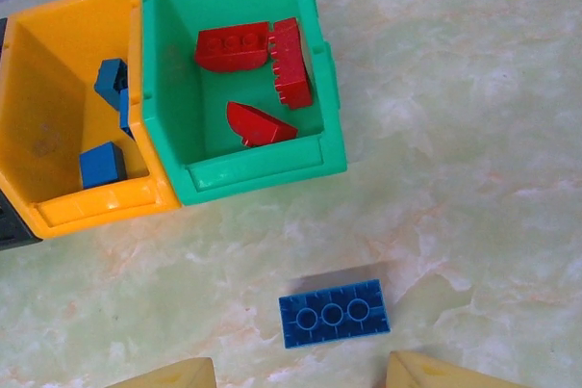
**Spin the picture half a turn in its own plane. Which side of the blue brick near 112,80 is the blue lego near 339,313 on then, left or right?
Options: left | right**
left

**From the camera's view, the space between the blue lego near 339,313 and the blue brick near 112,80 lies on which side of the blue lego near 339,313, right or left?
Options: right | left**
left

